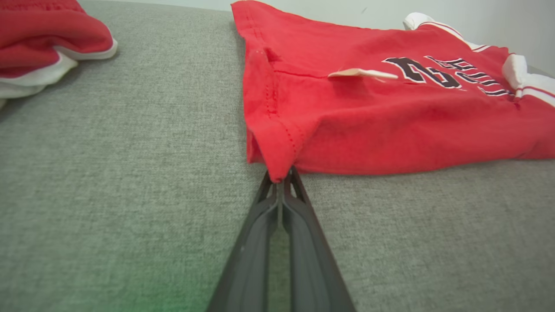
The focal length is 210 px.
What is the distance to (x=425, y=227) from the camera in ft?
0.34

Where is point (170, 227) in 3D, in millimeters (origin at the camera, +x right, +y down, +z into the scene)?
(-43, 26, 85)

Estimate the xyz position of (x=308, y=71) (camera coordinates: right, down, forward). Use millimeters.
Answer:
(23, -68, 154)

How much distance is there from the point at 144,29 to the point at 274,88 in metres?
0.15

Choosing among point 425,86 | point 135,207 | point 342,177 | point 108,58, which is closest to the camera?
point 135,207

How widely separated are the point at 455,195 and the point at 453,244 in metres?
0.03

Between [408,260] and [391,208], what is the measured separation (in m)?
0.03

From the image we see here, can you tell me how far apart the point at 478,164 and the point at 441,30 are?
0.25 meters

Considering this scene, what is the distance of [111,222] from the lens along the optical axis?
3.22 inches

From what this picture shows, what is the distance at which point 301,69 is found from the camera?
15.3cm

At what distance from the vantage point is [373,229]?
3.87 inches

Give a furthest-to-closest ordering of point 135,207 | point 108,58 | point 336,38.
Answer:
point 336,38
point 108,58
point 135,207

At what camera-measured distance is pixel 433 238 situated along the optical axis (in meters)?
0.10

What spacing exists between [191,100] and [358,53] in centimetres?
16.5

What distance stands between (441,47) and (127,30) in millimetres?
356

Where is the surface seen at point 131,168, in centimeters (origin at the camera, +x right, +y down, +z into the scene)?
(-6.7, 0.2, 9.6)

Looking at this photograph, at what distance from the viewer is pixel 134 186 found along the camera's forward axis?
0.299 feet

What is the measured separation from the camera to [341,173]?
116 millimetres

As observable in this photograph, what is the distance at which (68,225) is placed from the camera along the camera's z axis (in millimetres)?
79

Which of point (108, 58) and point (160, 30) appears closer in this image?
point (108, 58)

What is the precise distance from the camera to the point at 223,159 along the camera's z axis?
0.347 ft

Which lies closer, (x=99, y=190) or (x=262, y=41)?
(x=99, y=190)

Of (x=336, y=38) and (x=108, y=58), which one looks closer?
(x=108, y=58)
